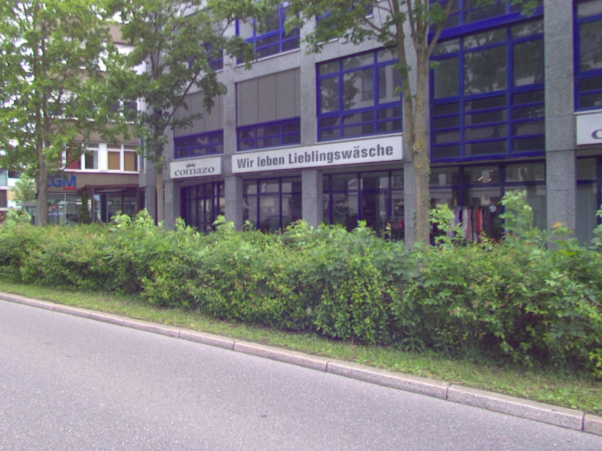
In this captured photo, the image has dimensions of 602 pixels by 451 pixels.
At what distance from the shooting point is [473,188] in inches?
680

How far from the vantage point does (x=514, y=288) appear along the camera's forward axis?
4767 mm

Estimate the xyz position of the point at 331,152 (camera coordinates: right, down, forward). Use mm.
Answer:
(969, -2400, 16667)

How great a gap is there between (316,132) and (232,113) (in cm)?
402

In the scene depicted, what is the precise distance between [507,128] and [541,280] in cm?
1113

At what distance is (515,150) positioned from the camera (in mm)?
14566

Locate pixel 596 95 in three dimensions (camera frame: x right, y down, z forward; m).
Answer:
(7.22, -3.15, 13.05)

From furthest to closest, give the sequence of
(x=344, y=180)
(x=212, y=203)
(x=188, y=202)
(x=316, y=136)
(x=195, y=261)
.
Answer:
1. (x=188, y=202)
2. (x=212, y=203)
3. (x=344, y=180)
4. (x=316, y=136)
5. (x=195, y=261)

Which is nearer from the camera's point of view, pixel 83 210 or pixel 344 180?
pixel 344 180

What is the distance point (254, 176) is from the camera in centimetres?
2066

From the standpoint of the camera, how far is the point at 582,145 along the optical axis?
13.1 meters

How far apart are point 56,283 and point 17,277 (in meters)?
1.66

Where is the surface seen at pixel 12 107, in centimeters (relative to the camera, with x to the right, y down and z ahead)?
(-1332, -529, 2067)

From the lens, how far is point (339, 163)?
16564mm

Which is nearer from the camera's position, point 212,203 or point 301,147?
point 301,147

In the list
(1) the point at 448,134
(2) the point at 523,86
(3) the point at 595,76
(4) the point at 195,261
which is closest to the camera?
(4) the point at 195,261

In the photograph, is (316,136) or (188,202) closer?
(316,136)

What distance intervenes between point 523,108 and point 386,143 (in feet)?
12.3

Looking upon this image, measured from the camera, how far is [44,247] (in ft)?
30.1

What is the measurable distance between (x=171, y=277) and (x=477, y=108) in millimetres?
11274

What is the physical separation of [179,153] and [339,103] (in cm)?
730

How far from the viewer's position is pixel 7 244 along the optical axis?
10061mm

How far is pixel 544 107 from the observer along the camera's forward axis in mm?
14122
